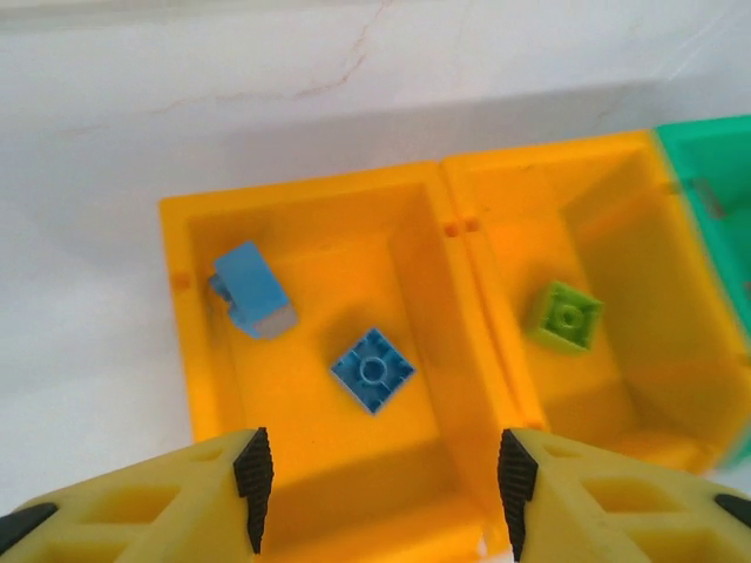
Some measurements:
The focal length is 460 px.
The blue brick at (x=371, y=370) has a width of 30 mm.
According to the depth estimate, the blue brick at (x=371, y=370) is 232 mm from the camera.
